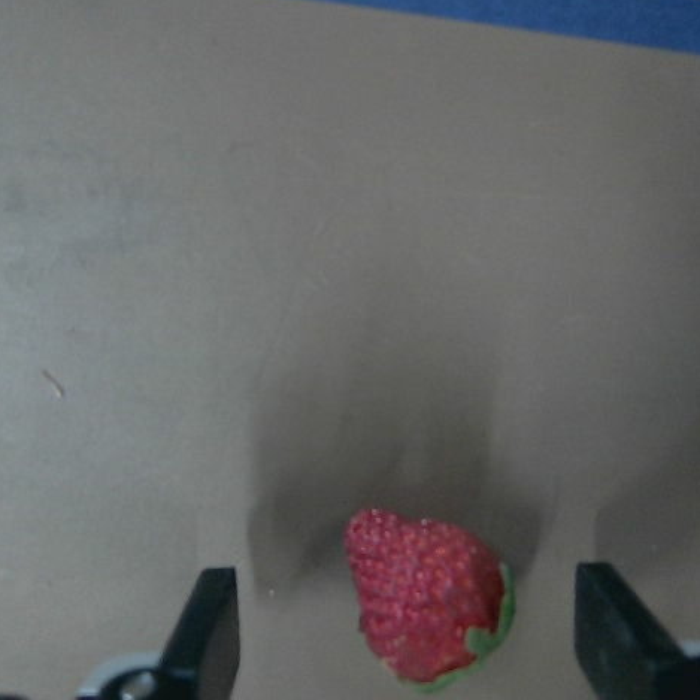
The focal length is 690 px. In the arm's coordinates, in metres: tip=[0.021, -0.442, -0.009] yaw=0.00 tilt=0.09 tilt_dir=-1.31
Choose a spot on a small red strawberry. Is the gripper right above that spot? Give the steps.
Small red strawberry: pixel (433, 588)
Going straight down, the gripper lands at: (404, 593)
Offset right in the picture ~ 0.004 m
Offset up in the picture ~ 0.016 m
Picture right, in the arm's axes = (cos(yaw), sin(yaw)) = (cos(0.00), sin(0.00)) = (1.000, 0.000)
Picture up, in the arm's axes = (-sin(yaw), cos(yaw)) = (0.000, 1.000)
Move = offset right * picture right + offset up * picture up = 0.004 * (1.000, 0.000) + 0.016 * (0.000, 1.000) = (0.004, 0.016) m
New position = tip + move = (0.021, -0.442) + (0.004, 0.016) = (0.025, -0.426) m
Length of the move = sqrt(0.004**2 + 0.016**2) = 0.016 m
Lined up (within 0.02 m)? 0.016 < 0.02, so yes
